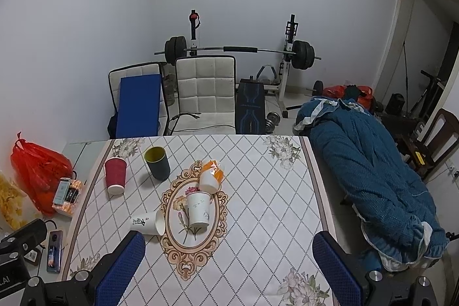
<question>Mirror the photo across its vertical centre line. From the red paper cup near [115, 175], which way is the orange-and-white cup near [211, 177] now, right or left?</question>
<answer>Left</answer>
<question>Suppose a coordinate system puts the red paper cup near [115, 175] at a lower x than the orange-and-white cup near [211, 177]. Toward which image side, left or right, does x increase?</question>
<answer>Right</answer>
<question>Which way, left or right, should the robot turn its wrist to bring the blue quilted garment near [374, 181] to the middle of the picture?</question>
<answer>Right</answer>
